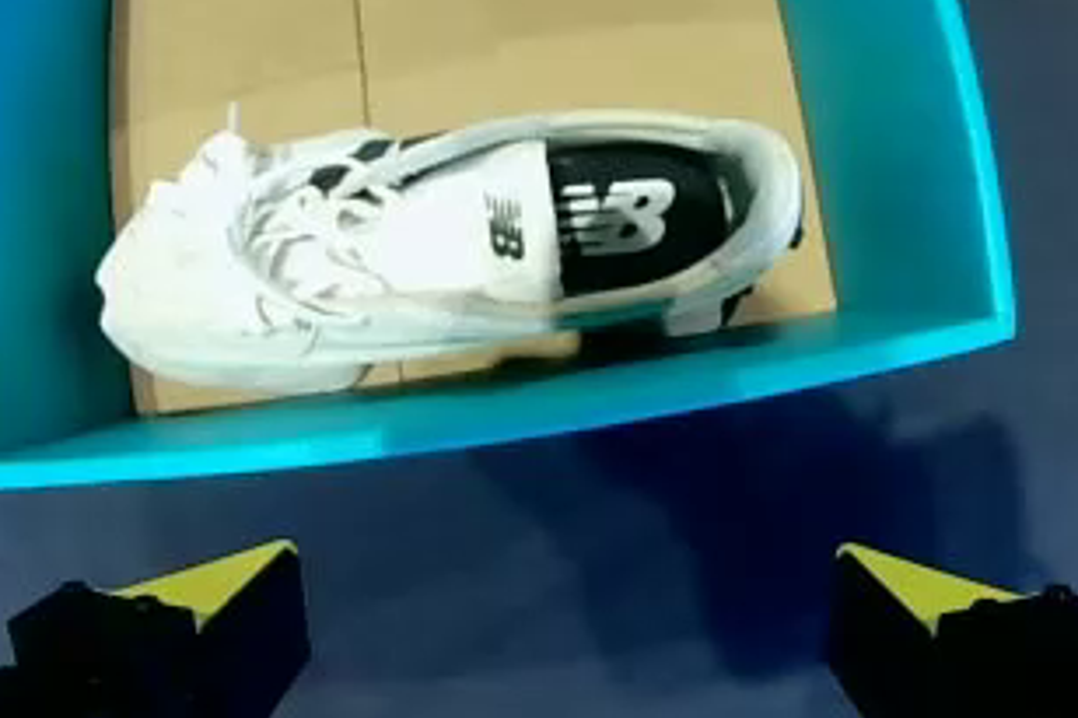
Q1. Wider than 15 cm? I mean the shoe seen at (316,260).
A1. no

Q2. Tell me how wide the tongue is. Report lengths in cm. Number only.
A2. 4.2

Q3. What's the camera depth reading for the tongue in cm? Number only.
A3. 23.9

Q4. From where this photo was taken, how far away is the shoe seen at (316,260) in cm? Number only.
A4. 24.6

